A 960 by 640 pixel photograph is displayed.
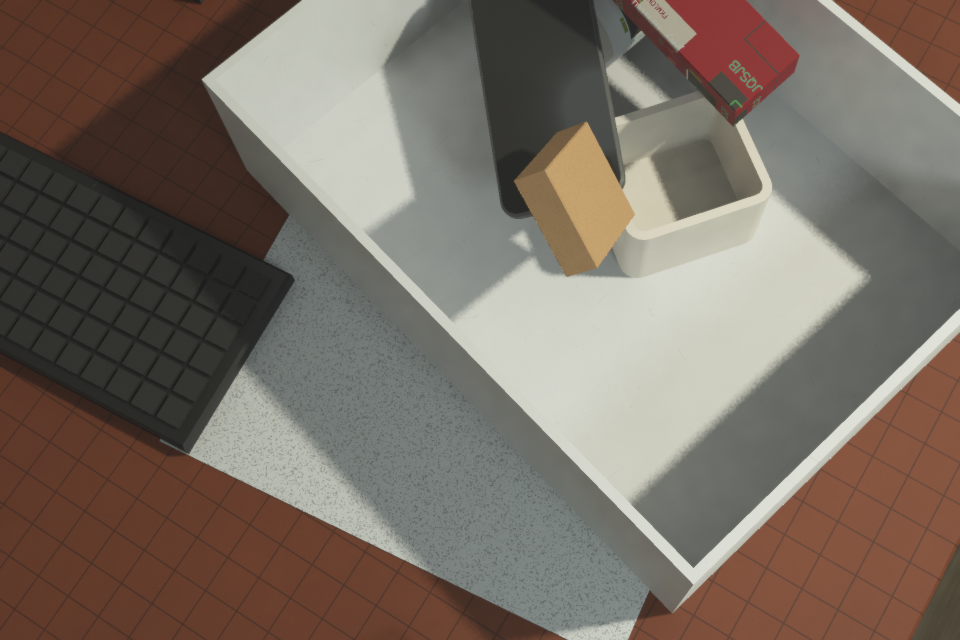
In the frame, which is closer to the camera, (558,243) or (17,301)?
(558,243)

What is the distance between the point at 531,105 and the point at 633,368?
0.175 m

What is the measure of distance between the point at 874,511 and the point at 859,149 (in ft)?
0.762

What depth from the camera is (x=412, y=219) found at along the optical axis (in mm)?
841

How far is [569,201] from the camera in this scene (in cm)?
70.5

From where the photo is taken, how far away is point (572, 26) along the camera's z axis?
78.5 cm

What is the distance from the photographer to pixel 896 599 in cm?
74.7

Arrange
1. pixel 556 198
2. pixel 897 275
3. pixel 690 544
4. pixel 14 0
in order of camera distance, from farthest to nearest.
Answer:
pixel 14 0, pixel 897 275, pixel 690 544, pixel 556 198

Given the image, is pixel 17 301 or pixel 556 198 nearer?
pixel 556 198

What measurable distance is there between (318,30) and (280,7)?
0.129m

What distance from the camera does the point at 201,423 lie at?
79.2 cm

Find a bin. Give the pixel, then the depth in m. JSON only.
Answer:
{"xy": [686, 181], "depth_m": 0.837}

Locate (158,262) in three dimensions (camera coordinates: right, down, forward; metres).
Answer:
(-0.207, -0.037, 0.824)

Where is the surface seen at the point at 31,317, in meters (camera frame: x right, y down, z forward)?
(-0.287, -0.002, 0.819)

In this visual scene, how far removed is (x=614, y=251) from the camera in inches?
32.43

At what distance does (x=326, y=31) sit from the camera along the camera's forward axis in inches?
31.40

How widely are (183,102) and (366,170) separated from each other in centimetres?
14.1

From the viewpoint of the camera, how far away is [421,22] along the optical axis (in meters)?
0.874
